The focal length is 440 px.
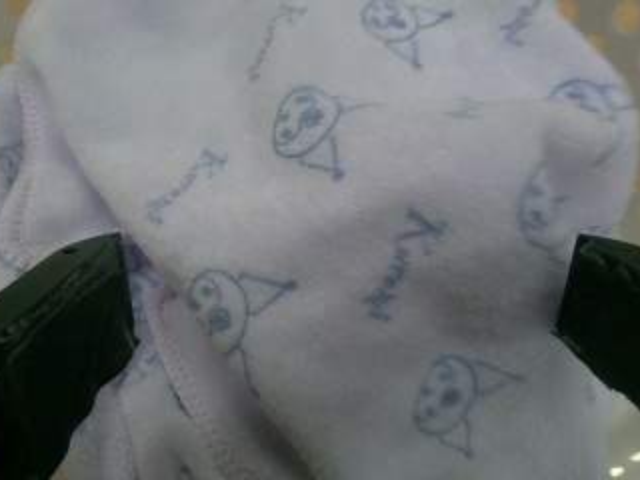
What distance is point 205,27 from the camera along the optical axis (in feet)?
0.42

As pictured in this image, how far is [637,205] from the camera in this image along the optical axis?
16.0 cm

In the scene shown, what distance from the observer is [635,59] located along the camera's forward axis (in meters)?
0.14

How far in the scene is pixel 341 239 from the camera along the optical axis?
84 mm

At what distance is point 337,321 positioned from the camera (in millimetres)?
84

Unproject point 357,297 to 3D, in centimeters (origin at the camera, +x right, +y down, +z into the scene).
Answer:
(0.7, 1.1, 8.4)

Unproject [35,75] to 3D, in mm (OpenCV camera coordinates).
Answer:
(-80, -46, 117)

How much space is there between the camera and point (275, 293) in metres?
0.08

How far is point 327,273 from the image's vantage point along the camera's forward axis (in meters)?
0.08

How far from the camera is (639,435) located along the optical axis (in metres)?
0.15

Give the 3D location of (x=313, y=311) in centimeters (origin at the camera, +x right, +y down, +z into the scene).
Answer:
(-0.1, 1.4, 8.4)

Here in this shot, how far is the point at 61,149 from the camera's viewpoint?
0.11 meters
